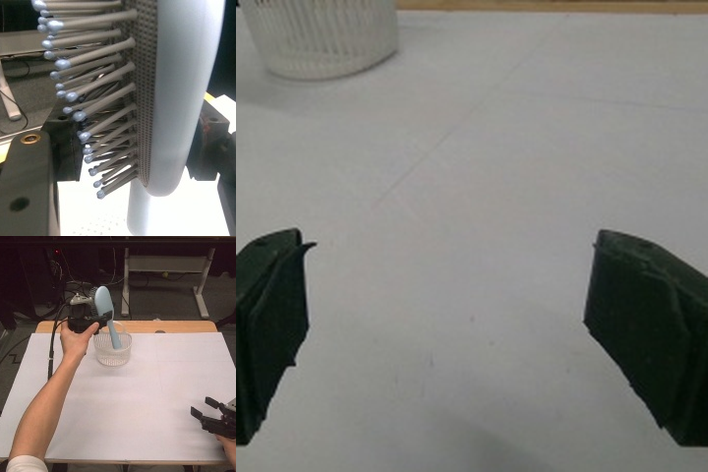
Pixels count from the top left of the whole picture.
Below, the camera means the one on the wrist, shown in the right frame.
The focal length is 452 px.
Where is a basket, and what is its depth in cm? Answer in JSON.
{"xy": [317, 42], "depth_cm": 33.1}
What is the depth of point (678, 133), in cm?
22.6
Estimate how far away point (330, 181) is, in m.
0.246
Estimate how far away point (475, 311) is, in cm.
16.6
